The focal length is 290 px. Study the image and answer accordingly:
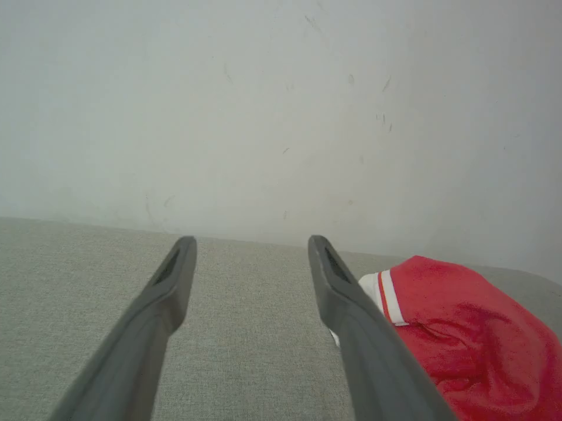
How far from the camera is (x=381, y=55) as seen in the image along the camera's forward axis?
1.552ft

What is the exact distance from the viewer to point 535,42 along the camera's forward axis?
0.51m

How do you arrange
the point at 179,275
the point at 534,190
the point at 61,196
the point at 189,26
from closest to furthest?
the point at 179,275
the point at 189,26
the point at 61,196
the point at 534,190

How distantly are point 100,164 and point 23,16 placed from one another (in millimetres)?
235

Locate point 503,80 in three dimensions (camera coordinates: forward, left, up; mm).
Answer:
(525, -400, 235)

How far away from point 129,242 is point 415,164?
0.52m

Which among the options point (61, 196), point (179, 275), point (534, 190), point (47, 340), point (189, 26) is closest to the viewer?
point (179, 275)

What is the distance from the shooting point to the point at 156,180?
50.5 cm

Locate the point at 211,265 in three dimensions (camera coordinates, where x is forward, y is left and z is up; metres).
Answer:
(0.350, 0.086, -0.068)

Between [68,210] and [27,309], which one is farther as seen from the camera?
[68,210]

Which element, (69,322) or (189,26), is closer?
(69,322)

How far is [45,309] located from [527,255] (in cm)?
95.9

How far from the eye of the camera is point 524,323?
0.21 metres

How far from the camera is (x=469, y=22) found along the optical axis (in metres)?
0.47

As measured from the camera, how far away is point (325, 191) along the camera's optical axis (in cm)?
57.1

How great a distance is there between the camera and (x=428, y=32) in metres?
0.47

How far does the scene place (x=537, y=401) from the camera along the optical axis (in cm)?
18.4

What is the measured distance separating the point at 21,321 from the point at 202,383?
0.526ft

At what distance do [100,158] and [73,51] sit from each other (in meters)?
0.17

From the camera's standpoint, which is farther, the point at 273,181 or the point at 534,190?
the point at 534,190

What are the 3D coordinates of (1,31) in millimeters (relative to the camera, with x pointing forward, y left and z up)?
(364, 403, 259)

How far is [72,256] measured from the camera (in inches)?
12.31

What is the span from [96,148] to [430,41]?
0.58 meters
